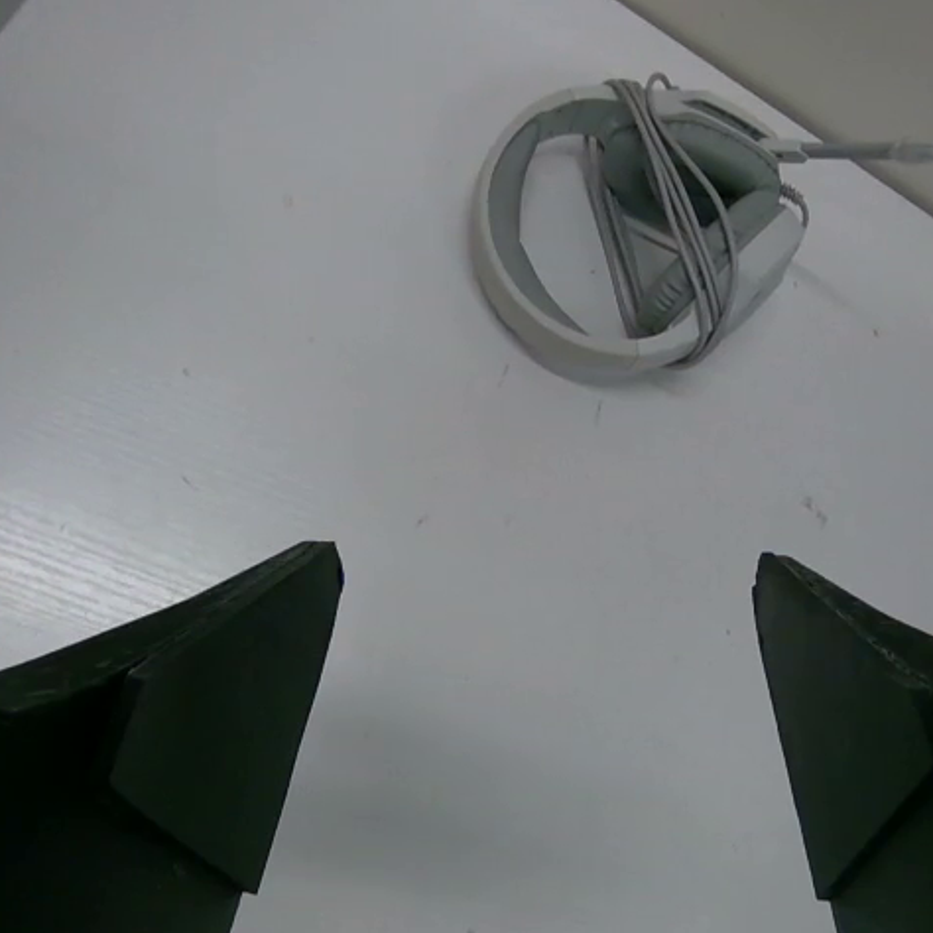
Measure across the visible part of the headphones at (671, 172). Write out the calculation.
Real span ≈ 16.1 cm
Edge pixels: (598, 85), (771, 292)
Apparent span = √((771 − 598)² + (292 − 85)²) = 270 px
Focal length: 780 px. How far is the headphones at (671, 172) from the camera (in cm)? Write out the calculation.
Distance = focal length × real span / apparent span = 780 × 16.1 / 270 = 46.5 cm
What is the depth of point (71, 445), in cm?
35.9
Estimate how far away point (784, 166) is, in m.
0.61
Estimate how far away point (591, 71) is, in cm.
54.5
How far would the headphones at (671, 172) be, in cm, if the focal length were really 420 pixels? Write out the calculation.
Distance = focal length × real span / apparent span = 420 × 16.1 / 270 = 25.0 cm
